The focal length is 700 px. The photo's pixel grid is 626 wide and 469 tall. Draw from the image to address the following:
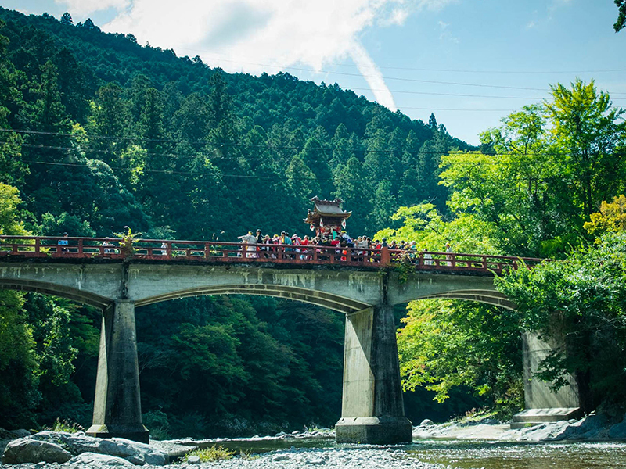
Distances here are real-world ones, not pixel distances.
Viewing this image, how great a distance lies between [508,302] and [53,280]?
20437mm

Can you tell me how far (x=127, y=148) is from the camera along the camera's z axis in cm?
7442

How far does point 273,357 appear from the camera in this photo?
187 ft

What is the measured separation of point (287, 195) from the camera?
77.8 m

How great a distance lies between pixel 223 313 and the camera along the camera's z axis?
187ft

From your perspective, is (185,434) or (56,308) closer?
(56,308)

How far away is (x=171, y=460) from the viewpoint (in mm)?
22691

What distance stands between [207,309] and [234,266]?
2897 cm

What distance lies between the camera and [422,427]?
49509 mm

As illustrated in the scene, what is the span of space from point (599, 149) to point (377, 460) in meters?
26.0

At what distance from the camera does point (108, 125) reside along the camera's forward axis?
248 feet

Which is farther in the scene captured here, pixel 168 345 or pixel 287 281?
pixel 168 345

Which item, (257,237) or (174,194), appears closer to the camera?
(257,237)

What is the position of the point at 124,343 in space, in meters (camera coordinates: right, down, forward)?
(-7.01, 4.07, 26.08)

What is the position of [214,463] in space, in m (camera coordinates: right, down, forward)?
(-2.82, 6.52, 19.89)

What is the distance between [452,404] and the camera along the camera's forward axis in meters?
68.5

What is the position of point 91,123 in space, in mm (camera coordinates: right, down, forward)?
(-24597, -12324, 78014)

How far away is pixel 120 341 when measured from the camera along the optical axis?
2607cm

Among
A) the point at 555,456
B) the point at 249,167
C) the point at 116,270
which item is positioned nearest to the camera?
the point at 555,456

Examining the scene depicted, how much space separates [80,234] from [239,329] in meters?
14.2

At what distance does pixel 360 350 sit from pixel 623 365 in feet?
35.0

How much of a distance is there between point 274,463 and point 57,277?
486 inches

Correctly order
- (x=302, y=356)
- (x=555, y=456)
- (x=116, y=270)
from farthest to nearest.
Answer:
(x=302, y=356) > (x=116, y=270) > (x=555, y=456)
